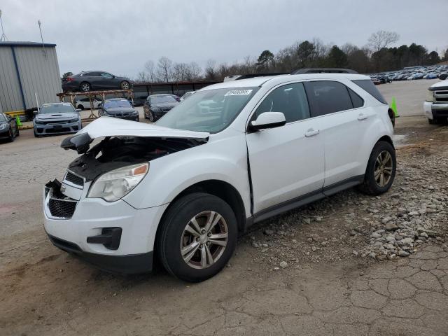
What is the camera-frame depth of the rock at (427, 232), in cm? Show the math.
Edge pixels: (417, 230), (435, 235)
Real span parallel to the image plane ≈ 20.6 cm
Apparent span = √((435 - 417)² + (235 - 230)²) = 19 px
Focal length ≈ 360 px
Distance = focal length × real span / apparent span = 360 × 20.6 / 19 = 390.3 cm
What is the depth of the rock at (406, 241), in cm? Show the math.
Edge pixels: (400, 242), (413, 240)
Real span parallel to the image plane ≈ 14.0 cm
Apparent span = √((413 - 400)² + (242 - 240)²) = 13 px
Distance = focal length × real span / apparent span = 360 × 14.0 / 13 = 387.7 cm
